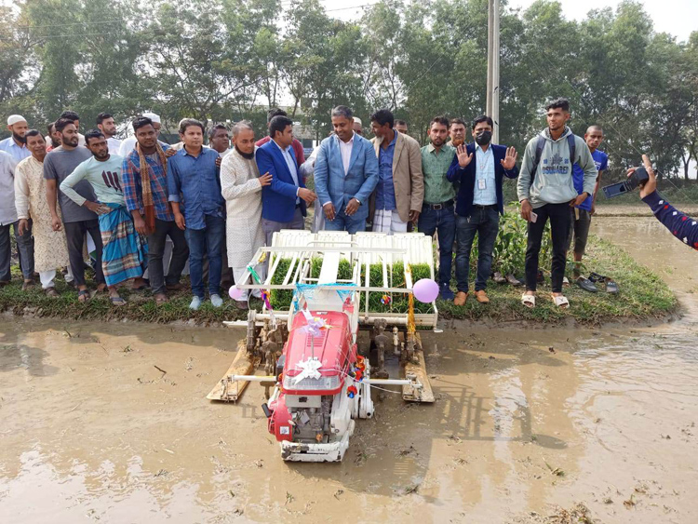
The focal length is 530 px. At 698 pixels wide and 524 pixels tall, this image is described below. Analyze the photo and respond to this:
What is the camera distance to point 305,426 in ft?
11.8

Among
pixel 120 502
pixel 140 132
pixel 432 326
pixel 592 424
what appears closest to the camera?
pixel 120 502

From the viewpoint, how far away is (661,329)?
617cm

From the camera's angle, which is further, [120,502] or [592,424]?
[592,424]

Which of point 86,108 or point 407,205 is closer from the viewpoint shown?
point 407,205

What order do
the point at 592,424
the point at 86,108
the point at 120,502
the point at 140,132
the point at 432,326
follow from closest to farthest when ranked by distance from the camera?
the point at 120,502, the point at 592,424, the point at 432,326, the point at 140,132, the point at 86,108

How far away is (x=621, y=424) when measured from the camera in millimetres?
4039

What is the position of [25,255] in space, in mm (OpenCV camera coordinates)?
(-4493, -91, 7309)

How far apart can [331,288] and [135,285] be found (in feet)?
13.3

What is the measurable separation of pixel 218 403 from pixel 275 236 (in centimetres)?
191

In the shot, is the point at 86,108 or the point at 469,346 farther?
the point at 86,108

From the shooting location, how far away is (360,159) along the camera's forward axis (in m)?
6.06

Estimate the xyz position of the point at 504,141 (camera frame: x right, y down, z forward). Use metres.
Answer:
(7.88, -6.07, 26.58)

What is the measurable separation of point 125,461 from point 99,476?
0.21 meters

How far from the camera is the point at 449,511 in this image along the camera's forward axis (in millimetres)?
3068

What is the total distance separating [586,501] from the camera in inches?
124

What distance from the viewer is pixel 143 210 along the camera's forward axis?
21.0ft

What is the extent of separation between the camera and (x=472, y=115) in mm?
25703

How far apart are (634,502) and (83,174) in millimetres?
6516

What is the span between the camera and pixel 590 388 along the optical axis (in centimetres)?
467

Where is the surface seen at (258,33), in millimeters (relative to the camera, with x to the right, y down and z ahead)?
(-4116, -10342, 23859)

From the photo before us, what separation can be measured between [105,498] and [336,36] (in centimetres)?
2458

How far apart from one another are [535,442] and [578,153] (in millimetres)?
3678
